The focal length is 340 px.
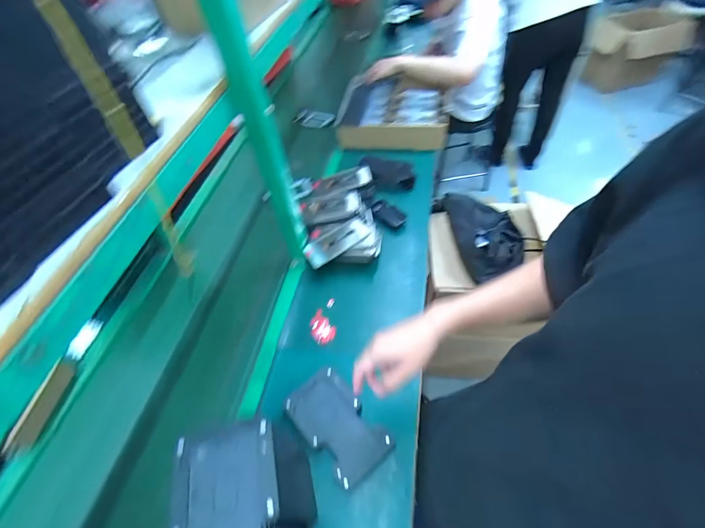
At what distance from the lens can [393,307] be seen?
2.529 ft

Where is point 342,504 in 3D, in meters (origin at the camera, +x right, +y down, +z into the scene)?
(-0.017, 0.396, 0.553)

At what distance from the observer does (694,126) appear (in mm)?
226

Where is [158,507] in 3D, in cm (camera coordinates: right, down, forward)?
(-35.9, 45.2, 62.3)

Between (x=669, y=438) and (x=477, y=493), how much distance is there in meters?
0.210

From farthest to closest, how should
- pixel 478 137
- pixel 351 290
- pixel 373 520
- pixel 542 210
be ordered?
pixel 478 137 → pixel 542 210 → pixel 351 290 → pixel 373 520

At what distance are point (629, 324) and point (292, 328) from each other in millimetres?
627

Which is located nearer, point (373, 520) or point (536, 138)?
point (373, 520)

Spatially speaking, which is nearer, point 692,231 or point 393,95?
point 692,231

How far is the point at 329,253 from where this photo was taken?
814 millimetres

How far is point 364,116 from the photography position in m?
1.178

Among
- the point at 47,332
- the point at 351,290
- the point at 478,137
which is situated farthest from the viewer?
the point at 478,137

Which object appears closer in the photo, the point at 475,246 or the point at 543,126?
the point at 475,246

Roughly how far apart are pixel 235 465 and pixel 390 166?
86.4cm

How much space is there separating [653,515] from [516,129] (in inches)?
105.30

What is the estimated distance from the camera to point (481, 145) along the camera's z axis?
229.5cm

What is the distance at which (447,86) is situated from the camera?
1247 millimetres

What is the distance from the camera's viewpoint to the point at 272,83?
1.413m

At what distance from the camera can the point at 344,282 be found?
80.3 cm

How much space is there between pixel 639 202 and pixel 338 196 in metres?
0.710

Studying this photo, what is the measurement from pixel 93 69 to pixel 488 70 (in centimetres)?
157.5

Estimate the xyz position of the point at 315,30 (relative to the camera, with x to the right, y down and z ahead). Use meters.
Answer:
(-0.176, -1.100, 1.585)

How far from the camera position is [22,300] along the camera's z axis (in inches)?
11.45
